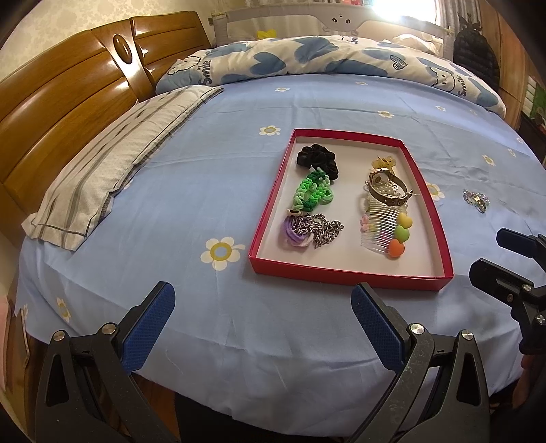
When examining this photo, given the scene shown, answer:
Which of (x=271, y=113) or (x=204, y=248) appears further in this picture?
(x=271, y=113)

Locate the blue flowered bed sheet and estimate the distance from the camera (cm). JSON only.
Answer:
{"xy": [191, 191], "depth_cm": 32.0}

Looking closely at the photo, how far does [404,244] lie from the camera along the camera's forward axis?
20.4 cm

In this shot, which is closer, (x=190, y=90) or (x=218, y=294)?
(x=218, y=294)

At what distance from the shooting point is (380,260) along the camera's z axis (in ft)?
0.654

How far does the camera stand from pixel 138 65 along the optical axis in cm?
66.9

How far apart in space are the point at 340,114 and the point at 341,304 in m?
0.446

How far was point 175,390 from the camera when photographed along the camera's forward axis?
0.459 feet

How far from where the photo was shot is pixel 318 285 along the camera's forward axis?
193 millimetres

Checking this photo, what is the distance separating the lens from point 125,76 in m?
0.622

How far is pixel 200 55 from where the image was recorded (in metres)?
0.736

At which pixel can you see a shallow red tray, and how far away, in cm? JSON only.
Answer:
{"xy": [351, 273], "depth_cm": 16.8}

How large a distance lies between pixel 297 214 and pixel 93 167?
44.3cm

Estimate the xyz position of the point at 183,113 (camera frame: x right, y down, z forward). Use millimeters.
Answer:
(-244, -342, 547)

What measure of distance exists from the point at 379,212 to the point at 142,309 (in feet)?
0.811

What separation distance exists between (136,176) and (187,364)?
394 mm

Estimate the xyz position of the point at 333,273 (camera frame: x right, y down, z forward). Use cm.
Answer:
(6.2, 4.3, 17.6)

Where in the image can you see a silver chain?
(313, 229)

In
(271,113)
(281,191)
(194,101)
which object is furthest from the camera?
(194,101)

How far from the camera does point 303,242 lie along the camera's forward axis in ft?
0.721

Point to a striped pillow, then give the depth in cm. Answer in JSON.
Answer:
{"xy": [113, 167], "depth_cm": 35.9}

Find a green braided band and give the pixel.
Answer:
[312,194]

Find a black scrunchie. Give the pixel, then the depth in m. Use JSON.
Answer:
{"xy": [316, 160], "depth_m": 0.287}
